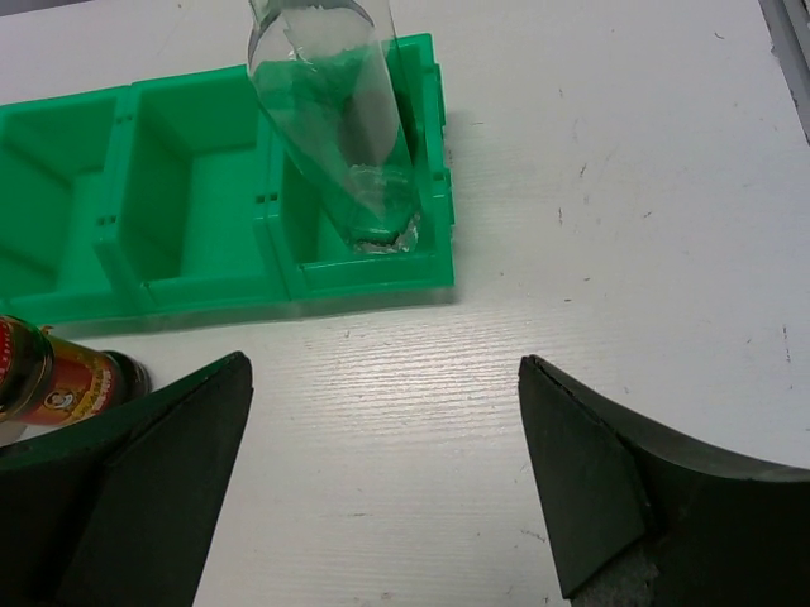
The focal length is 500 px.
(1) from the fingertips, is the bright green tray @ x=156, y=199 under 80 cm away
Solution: yes
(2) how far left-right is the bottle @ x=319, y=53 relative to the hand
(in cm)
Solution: I'd say 3.4 cm to the left.
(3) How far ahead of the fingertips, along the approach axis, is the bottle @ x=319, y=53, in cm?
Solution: Approx. 15.0 cm.
